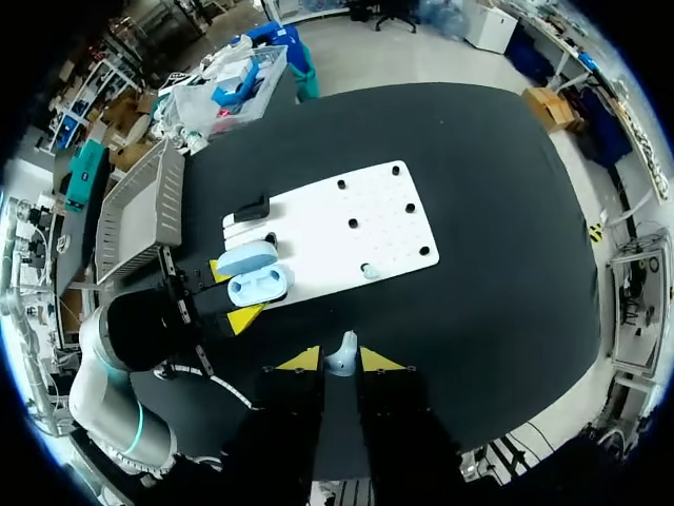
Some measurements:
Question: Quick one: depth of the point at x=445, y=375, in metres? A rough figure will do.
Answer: roughly 0.27 m

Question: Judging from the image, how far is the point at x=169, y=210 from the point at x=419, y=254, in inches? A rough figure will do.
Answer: roughly 17 in

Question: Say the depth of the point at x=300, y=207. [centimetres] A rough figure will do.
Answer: roughly 31 cm

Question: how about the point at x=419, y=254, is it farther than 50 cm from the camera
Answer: no

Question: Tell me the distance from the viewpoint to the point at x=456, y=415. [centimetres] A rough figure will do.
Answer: roughly 25 cm

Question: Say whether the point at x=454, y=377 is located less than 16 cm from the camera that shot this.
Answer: no

